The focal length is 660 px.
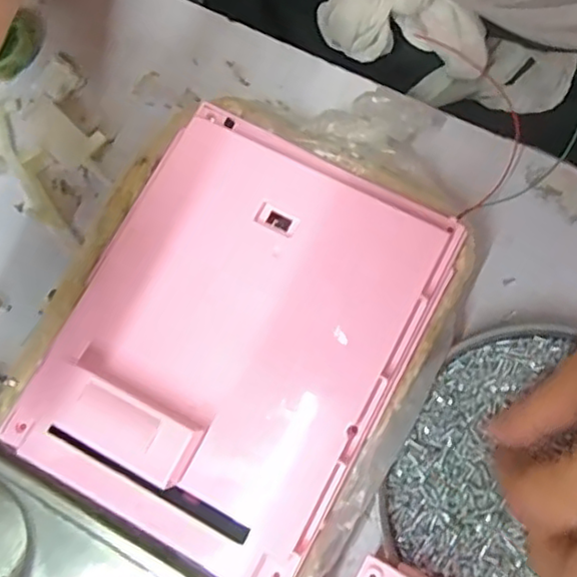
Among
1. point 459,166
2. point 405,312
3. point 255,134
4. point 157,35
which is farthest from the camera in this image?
point 157,35

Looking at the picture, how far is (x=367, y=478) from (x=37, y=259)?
0.626 ft

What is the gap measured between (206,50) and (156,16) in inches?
1.38

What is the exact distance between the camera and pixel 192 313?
0.266 metres

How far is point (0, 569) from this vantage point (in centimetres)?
31.3

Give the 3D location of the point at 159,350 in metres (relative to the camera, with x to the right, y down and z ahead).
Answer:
(-0.049, 0.023, 0.266)

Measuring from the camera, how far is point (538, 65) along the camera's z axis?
1.193ft

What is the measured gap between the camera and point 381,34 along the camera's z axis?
0.341m

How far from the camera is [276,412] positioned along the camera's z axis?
25.5cm

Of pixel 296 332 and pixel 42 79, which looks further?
pixel 42 79

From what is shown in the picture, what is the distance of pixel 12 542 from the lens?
12.43 inches

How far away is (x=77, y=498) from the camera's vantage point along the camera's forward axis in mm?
284

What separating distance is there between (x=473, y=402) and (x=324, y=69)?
0.593 feet

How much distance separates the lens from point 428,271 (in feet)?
0.845

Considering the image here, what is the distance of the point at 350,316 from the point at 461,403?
76mm

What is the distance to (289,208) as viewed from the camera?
0.270 meters

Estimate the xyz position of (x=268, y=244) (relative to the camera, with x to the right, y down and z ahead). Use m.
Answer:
(-0.007, -0.018, 0.266)

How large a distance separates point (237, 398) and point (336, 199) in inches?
3.43

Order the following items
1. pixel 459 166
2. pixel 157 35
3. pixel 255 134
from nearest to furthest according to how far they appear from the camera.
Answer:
pixel 255 134
pixel 459 166
pixel 157 35

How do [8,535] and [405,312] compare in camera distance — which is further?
[8,535]

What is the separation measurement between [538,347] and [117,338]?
17.7 centimetres

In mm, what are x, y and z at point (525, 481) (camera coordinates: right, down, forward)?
(88, 71, 244)

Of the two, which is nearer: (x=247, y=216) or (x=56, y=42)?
(x=247, y=216)
